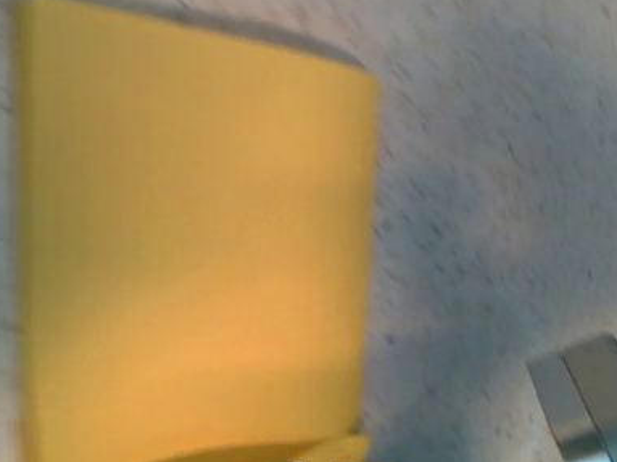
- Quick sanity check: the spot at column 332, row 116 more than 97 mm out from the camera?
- yep
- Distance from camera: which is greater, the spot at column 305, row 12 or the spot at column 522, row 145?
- the spot at column 522, row 145
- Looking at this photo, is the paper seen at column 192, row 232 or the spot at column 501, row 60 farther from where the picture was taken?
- the spot at column 501, row 60
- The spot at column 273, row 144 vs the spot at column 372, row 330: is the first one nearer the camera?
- yep
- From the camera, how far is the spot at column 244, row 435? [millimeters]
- 149 mm
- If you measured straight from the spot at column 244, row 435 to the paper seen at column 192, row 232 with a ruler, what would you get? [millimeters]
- 52 mm
